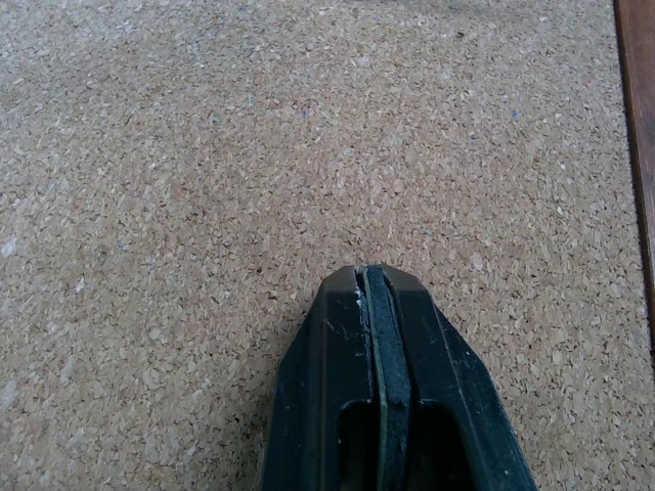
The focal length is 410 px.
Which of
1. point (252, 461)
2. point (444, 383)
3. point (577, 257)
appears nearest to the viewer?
point (444, 383)

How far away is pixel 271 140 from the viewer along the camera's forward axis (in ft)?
0.400

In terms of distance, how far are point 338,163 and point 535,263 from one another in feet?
0.202

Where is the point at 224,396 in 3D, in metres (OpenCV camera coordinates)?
(-0.024, 0.035, 0.094)

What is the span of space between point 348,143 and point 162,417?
0.291 ft

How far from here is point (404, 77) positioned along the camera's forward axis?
0.437 ft

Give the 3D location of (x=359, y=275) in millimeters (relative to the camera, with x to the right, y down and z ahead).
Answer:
(7, 6, 91)

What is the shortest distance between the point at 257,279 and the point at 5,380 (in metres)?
0.063

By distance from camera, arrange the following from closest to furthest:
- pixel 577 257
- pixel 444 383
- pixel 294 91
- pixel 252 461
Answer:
1. pixel 444 383
2. pixel 252 461
3. pixel 577 257
4. pixel 294 91

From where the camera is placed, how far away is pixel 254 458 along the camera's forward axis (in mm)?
89

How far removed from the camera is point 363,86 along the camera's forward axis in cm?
13.1

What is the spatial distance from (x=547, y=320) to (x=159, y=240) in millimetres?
104

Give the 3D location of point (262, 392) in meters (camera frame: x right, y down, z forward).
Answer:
(-0.015, 0.034, 0.094)

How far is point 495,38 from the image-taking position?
0.463 feet

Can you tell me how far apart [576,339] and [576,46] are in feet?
0.345

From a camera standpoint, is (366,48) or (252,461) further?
(366,48)

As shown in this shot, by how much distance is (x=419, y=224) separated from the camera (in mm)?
112

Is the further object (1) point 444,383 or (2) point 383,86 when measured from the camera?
(2) point 383,86

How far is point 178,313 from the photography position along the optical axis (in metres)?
0.101

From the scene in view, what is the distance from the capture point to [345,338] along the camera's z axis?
6.6 cm

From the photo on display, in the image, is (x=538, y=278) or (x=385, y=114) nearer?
(x=538, y=278)

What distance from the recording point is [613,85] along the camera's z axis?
0.438 feet

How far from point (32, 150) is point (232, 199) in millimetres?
64
